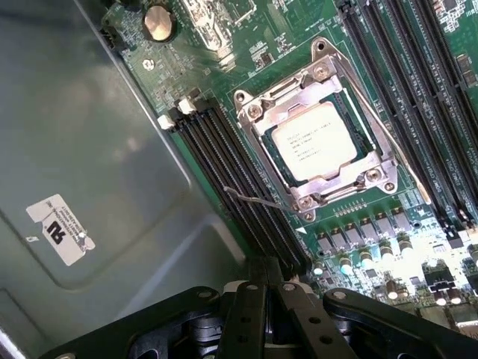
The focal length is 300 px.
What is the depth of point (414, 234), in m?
0.189
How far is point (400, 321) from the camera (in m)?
0.085
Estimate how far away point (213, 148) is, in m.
0.209
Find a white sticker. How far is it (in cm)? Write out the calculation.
Position in the image: (62, 229)
Endpoints: (42, 201), (81, 256)
Apparent size = sqrt((81 - 42)^2 + (256 - 201)^2) = 67 px
Physical size ≈ 3.0 cm
Depth = focal length * physical size / apparent size = 300 * 3.0 / 67 = 13.4 cm
